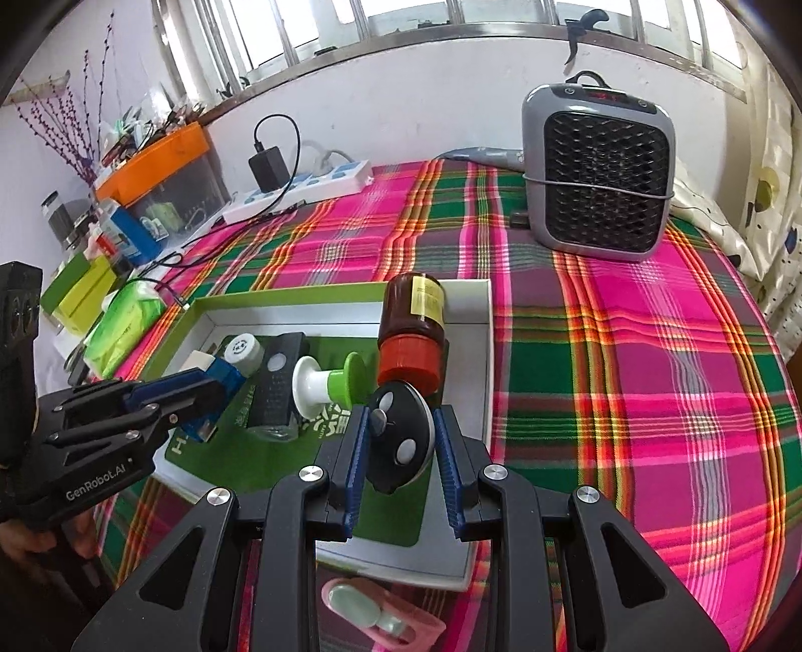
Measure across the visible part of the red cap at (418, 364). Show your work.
Physical size ≈ 2.6 cm
Edge pixels: (379, 363), (441, 366)
Size in the image = √((441 - 379)² + (366 - 363)²) = 62 px
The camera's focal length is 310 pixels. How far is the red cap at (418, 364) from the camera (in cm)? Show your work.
Distance = focal length · physical size / size in the image = 310 · 2.6 / 62 = 13.0 cm
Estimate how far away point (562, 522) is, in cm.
6.0
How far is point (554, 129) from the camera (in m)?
0.143
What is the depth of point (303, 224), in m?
0.340
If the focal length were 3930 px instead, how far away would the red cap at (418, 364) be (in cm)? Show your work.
Distance = focal length · physical size / size in the image = 3930 · 2.6 / 62 = 164.8 cm
